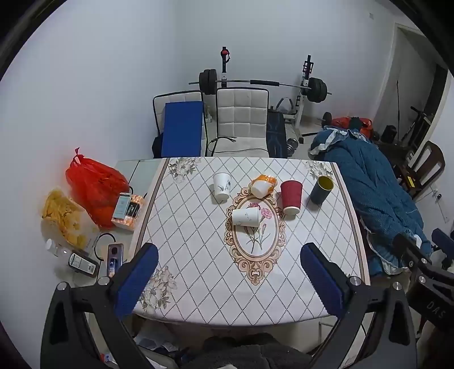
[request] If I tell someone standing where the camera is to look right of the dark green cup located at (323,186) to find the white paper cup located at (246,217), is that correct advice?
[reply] No.
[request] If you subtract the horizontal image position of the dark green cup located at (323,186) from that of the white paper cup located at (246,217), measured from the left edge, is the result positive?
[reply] No.
